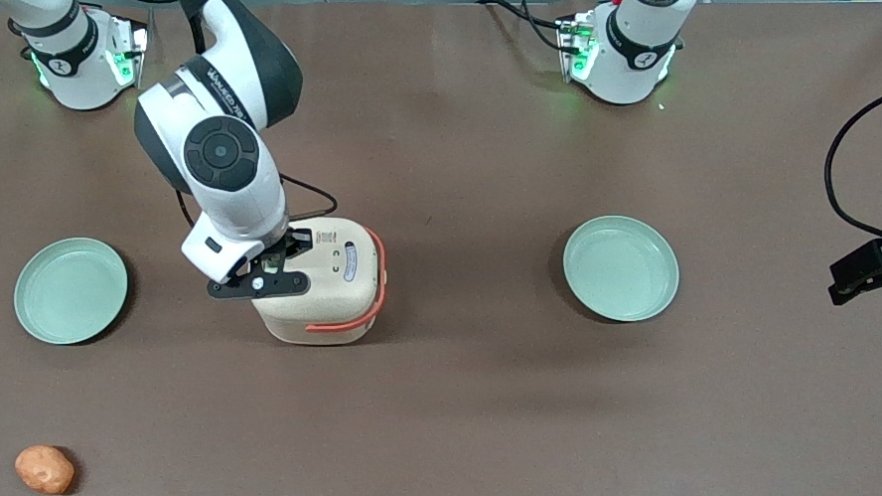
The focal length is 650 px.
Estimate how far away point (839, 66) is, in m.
1.314
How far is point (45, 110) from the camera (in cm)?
129.5
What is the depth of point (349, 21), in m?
1.350
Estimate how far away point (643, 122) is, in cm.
125.6
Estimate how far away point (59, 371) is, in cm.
111.3
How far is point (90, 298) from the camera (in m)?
1.152
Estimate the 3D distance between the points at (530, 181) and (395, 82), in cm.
33.2
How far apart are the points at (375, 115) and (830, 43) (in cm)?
94.3
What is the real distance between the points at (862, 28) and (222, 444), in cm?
151.1
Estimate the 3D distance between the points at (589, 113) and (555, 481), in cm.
71.0
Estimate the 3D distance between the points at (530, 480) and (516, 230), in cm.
44.2
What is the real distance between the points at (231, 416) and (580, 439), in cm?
56.6
